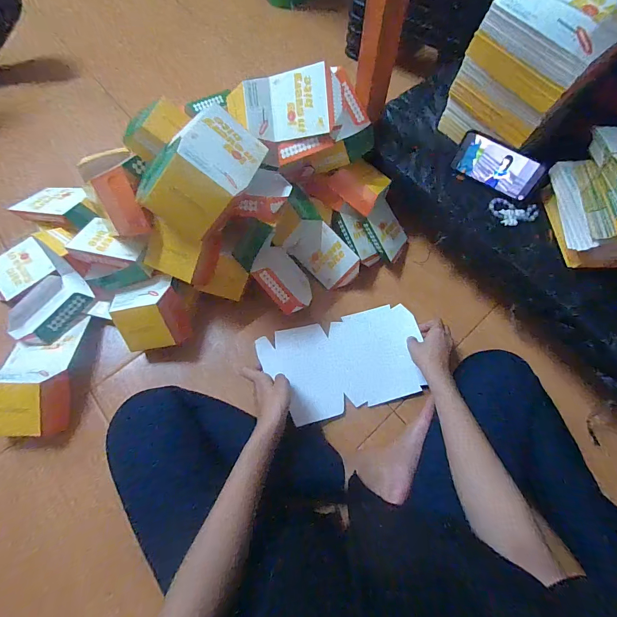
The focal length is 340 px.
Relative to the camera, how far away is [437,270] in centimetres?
72.8

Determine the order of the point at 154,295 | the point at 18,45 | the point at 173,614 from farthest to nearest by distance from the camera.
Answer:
1. the point at 18,45
2. the point at 154,295
3. the point at 173,614

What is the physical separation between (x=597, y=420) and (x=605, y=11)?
0.670m

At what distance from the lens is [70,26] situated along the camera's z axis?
0.903 meters

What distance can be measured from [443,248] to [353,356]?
1.008 feet

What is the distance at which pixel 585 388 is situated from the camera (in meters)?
0.604

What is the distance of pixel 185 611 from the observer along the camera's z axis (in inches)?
14.74

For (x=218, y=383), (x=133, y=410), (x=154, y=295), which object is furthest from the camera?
(x=218, y=383)

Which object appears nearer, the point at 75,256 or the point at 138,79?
the point at 75,256

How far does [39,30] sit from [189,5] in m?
0.421

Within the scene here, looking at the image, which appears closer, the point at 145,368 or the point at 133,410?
the point at 133,410

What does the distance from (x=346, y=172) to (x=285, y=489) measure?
54.6 cm

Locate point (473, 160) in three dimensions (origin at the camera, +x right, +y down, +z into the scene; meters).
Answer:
(0.320, -0.287, 0.615)

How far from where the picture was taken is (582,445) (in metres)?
0.636

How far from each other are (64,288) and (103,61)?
70.9 cm

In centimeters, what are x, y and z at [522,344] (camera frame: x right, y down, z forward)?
(43.2, 7.0, 66.3)

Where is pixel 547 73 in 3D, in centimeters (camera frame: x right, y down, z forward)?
(36.1, -35.3, 46.4)

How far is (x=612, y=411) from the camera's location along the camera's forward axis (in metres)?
0.587

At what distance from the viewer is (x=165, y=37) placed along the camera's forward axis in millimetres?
987

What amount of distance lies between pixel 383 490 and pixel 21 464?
23.29 inches

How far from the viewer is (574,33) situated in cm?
43.7

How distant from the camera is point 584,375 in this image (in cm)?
59.5

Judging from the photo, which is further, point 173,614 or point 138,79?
point 138,79
